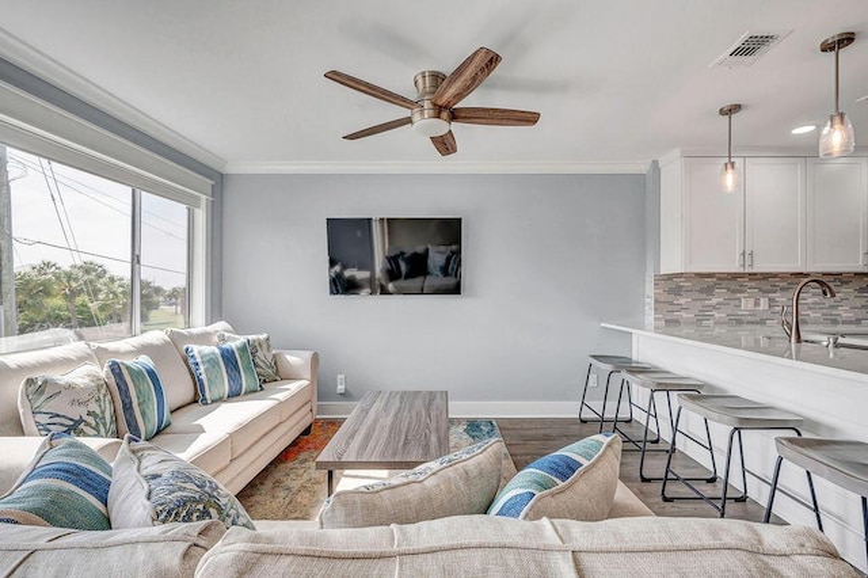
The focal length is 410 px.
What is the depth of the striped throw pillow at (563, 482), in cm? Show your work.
Edges: (492, 502), (613, 504)
True span ~ 24.5 cm
Span in pixels = sqrt((613 - 492)**2 + (504 - 502)**2) = 121 px
Depth = focal length * true span / span in pixels = 410 * 24.5 / 121 = 83.0 cm
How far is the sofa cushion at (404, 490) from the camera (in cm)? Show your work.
Edges: (318, 527), (509, 462)
True span ~ 38.4 cm
Span in pixels = sqrt((509 - 318)**2 + (527 - 462)**2) = 202 px
Depth = focal length * true span / span in pixels = 410 * 38.4 / 202 = 77.9 cm
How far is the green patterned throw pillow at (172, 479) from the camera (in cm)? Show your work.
Edges: (109, 519), (252, 520)
True span ~ 26.4 cm
Span in pixels = sqrt((252 - 109)**2 + (520 - 519)**2) = 143 px
Depth = focal length * true span / span in pixels = 410 * 26.4 / 143 = 75.7 cm
